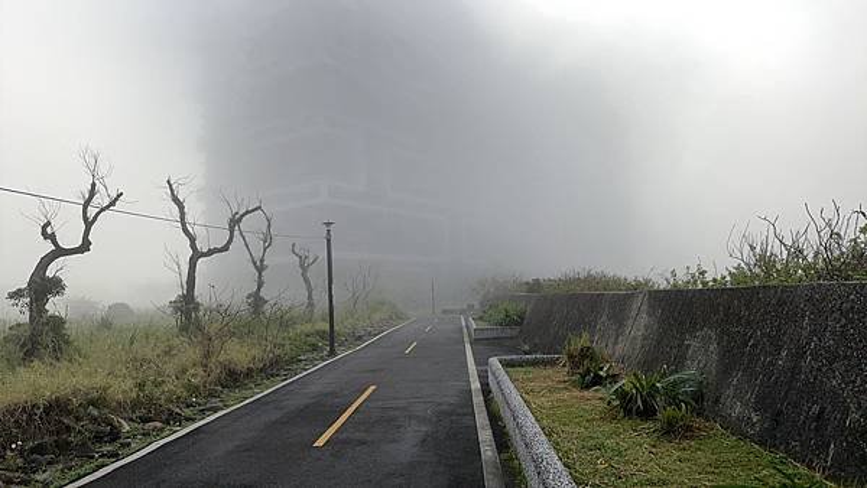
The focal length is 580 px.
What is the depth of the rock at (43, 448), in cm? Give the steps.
Edges: (27, 450), (56, 445)
Actual size ≈ 40.0 cm
Size in pixels = √((56 - 27)² + (450 - 445)²) = 29 px
Distance from the camera = focal length · actual size / size in pixels = 580 · 40.0 / 29 = 800.0 cm
